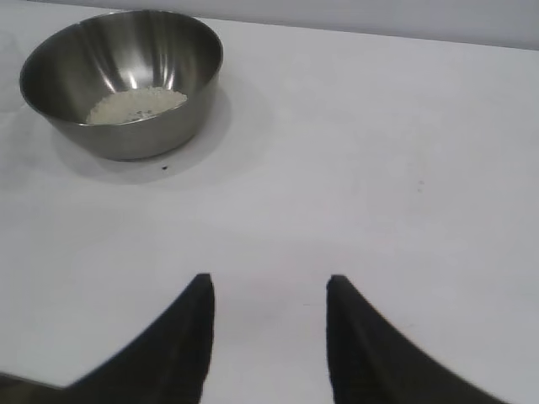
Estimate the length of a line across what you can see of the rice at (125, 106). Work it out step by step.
Real size: about 11.0 cm
Endpoints: (89, 114), (186, 95)
Size in pixels = sqrt((186 - 89)^2 + (114 - 95)^2) = 99 px
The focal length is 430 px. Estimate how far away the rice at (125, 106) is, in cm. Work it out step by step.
Depth = focal length * real size / size in pixels = 430 * 11.0 / 99 = 47.8 cm
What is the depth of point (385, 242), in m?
0.378
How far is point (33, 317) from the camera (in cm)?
33.4
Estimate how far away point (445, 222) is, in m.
0.393
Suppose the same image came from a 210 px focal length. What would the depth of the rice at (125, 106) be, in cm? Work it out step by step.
Depth = focal length * real size / size in pixels = 210 * 11.0 / 99 = 23.3 cm
